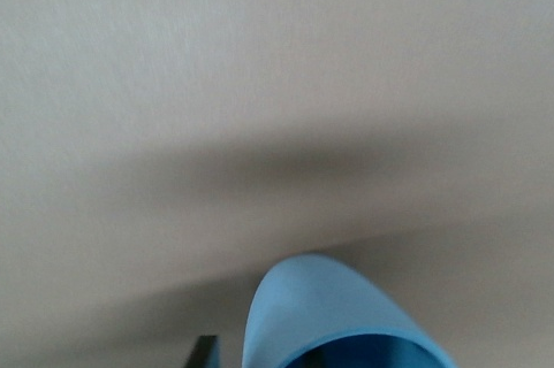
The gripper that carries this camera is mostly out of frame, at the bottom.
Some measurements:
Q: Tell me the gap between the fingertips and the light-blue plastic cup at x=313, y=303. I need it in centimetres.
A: 3.5
